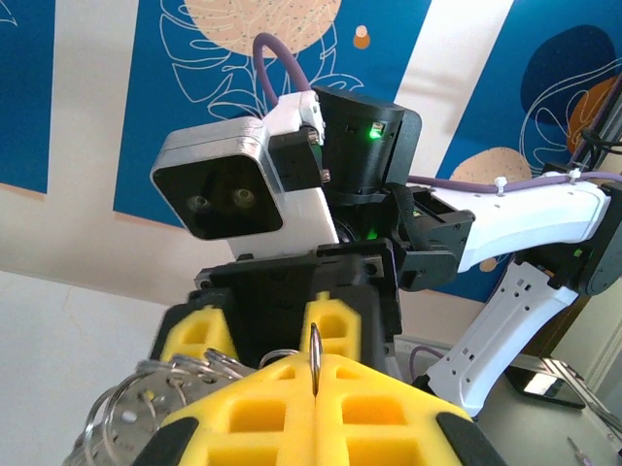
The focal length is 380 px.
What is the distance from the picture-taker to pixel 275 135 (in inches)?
5.51

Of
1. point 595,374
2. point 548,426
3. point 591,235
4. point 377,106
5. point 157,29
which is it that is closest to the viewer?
point 377,106

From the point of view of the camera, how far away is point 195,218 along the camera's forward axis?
15.7 centimetres

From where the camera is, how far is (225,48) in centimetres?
58.6

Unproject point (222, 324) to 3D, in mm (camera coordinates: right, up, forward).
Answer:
(-36, -37, 152)

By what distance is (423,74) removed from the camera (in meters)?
0.62

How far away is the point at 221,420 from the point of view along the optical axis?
2.49 inches

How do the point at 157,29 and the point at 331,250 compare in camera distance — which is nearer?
the point at 331,250

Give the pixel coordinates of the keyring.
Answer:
(147, 402)

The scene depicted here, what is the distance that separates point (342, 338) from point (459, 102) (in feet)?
2.05

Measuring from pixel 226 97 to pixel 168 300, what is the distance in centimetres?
41.0

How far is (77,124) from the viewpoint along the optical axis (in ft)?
2.02

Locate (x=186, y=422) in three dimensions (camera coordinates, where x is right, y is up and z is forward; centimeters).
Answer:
(-2.1, -3.1, 6.2)

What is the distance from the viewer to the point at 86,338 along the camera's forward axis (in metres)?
0.57

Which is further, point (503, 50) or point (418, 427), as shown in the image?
point (503, 50)

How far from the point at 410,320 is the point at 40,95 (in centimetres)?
79.0

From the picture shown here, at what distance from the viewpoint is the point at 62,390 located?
19.06 inches
